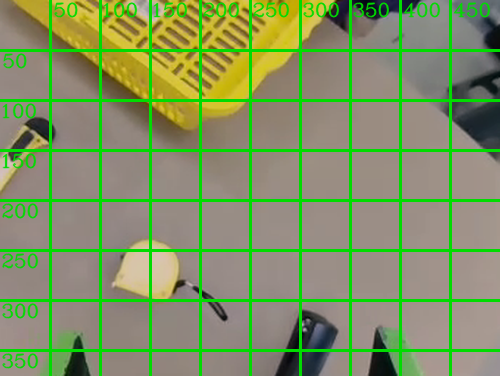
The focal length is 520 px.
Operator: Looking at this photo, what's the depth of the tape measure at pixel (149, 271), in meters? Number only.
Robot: 0.514
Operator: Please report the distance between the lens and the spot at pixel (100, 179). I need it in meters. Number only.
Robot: 0.542
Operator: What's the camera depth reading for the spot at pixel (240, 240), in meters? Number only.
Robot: 0.561
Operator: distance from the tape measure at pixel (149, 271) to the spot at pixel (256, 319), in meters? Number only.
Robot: 0.128
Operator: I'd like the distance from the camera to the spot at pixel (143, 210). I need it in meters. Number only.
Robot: 0.546
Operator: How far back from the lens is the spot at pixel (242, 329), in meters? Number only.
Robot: 0.543
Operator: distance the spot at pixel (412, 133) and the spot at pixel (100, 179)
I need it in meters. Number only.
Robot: 0.380
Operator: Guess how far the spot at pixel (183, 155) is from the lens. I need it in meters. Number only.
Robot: 0.566
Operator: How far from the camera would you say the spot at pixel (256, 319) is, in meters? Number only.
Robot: 0.548
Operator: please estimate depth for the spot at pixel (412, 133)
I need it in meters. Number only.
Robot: 0.631
